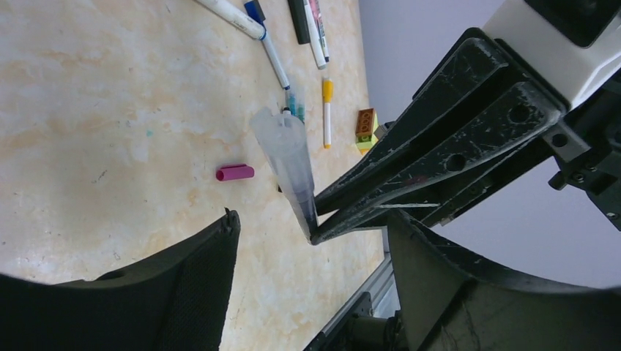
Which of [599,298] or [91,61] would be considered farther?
[91,61]

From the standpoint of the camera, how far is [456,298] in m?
0.077

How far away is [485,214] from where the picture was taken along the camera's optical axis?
0.679 metres

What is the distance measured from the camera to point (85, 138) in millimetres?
190

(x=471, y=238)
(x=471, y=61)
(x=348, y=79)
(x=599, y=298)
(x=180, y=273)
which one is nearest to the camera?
(x=599, y=298)

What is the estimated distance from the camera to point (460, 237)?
0.705m

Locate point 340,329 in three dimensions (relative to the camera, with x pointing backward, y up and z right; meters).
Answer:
(-0.465, -0.227, 0.037)

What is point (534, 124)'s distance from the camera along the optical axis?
13.2 cm

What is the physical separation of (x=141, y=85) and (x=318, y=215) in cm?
16.4

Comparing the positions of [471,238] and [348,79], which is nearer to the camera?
[348,79]

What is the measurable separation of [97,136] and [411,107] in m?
0.189

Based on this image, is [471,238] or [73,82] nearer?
[73,82]

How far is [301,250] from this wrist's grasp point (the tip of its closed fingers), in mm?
266

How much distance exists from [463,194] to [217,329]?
5.60 inches

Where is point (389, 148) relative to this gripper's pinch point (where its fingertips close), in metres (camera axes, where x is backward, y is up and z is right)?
(-0.012, 0.033, 0.038)

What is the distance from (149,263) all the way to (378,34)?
2.577 feet

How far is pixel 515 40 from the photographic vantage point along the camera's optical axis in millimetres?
147

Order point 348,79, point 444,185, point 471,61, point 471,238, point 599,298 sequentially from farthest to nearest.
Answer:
point 471,238, point 348,79, point 444,185, point 471,61, point 599,298

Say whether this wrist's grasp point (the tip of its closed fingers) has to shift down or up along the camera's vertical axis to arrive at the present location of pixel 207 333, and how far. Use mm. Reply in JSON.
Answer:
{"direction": "down", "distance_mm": 33}

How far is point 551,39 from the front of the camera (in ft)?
0.454

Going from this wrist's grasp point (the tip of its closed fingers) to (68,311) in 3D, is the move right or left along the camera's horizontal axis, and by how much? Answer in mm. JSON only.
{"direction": "left", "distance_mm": 37}

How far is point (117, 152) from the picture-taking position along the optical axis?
20.7cm

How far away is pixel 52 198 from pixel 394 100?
69.2cm

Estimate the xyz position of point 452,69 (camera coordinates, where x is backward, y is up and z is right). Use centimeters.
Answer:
(-15.1, 5.1, 6.6)

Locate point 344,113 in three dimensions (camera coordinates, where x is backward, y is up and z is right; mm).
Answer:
(-576, 113, 52)

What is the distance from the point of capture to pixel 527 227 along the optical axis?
0.645 m

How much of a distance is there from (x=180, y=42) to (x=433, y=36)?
61.3 cm
